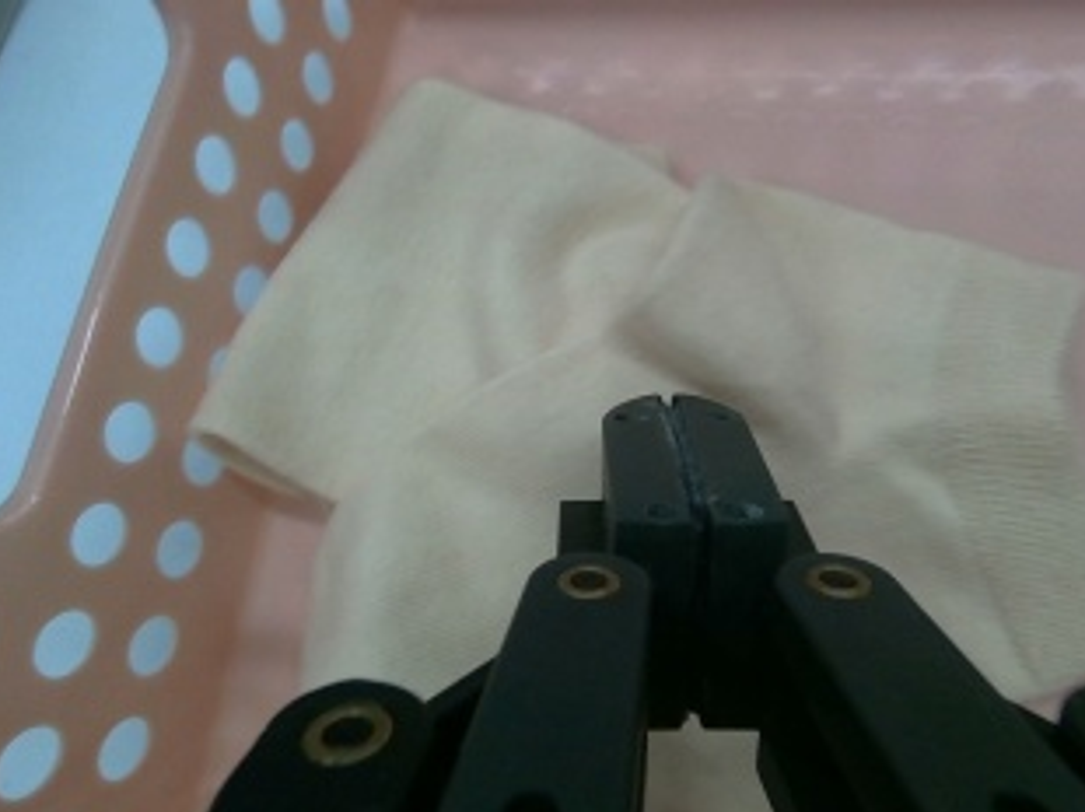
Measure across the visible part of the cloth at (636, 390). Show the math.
Physical size ≈ 13.4 cm
Opposite edges: (215, 389), (1062, 393)
Size in the image = √((1062 − 215)² + (393 − 389)²) = 847 px
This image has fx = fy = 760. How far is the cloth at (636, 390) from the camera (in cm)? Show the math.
Depth = focal length × physical size / size in the image = 760 × 13.4 / 847 = 12.0 cm
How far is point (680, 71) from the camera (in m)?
0.154
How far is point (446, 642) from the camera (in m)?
0.094
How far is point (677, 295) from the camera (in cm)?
9.7
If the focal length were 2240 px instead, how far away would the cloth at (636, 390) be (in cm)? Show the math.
Depth = focal length × physical size / size in the image = 2240 × 13.4 / 847 = 35.4 cm
